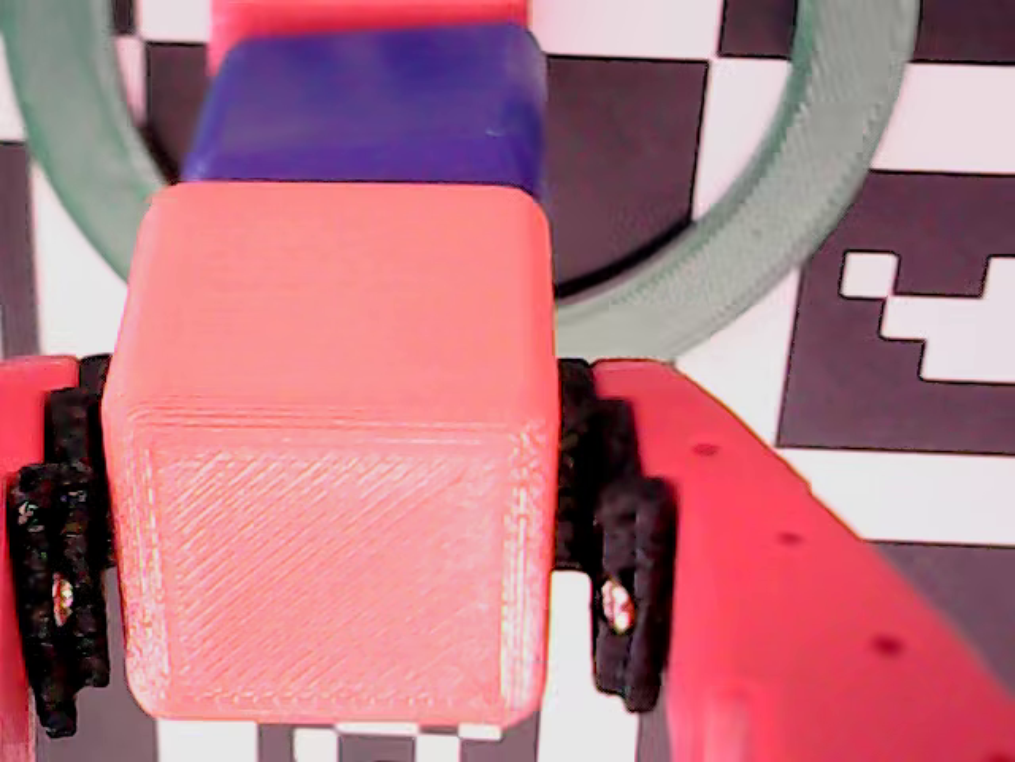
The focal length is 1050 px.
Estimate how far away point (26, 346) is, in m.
0.24
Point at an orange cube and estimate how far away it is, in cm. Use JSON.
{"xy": [329, 405], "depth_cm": 10.1}
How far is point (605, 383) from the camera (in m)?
0.13
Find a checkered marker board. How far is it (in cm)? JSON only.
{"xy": [873, 365], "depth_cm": 23.0}
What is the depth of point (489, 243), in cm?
11.7
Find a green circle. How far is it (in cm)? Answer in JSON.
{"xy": [795, 191], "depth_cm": 21.5}
